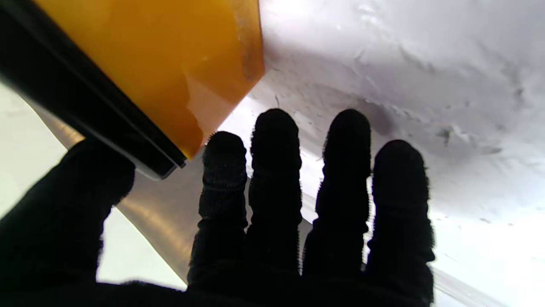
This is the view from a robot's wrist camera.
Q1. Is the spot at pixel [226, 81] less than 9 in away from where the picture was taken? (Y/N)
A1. Y

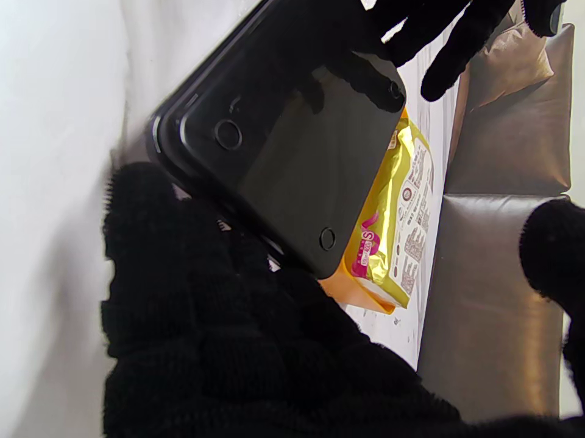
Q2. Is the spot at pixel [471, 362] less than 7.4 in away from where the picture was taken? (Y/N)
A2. N

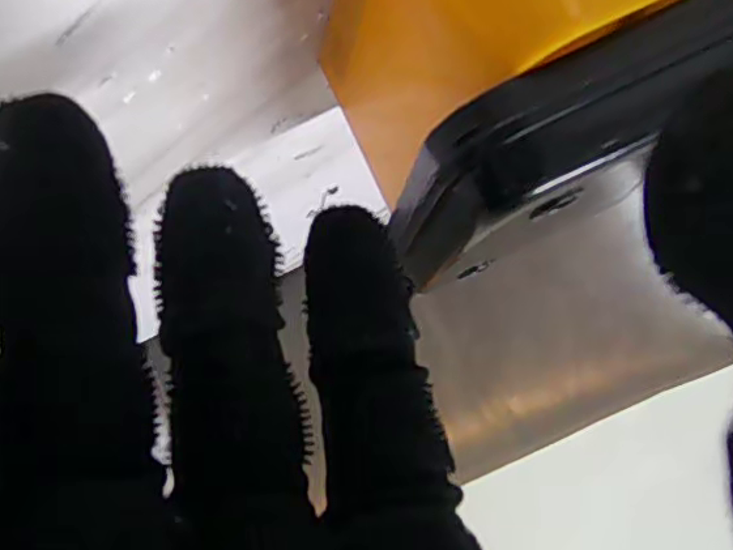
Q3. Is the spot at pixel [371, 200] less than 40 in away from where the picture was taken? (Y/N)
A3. Y

